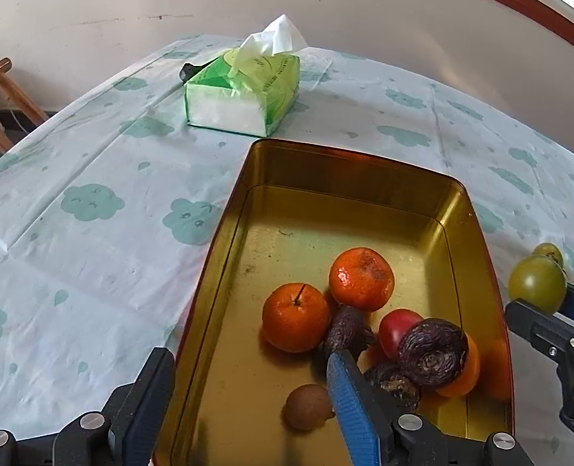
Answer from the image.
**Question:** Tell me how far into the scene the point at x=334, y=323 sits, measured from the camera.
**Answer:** Somewhere near 17.8 centimetres.

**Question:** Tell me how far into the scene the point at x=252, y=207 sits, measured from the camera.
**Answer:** Somewhere near 26.9 centimetres.

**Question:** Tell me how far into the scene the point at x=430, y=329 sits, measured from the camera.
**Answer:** Somewhere near 16.0 centimetres.

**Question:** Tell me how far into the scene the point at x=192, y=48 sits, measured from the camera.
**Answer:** Somewhere near 54.6 centimetres.

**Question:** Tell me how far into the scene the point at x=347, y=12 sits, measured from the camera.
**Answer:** Somewhere near 78.6 centimetres.

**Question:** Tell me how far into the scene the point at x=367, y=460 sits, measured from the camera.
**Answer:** Somewhere near 6.8 centimetres.

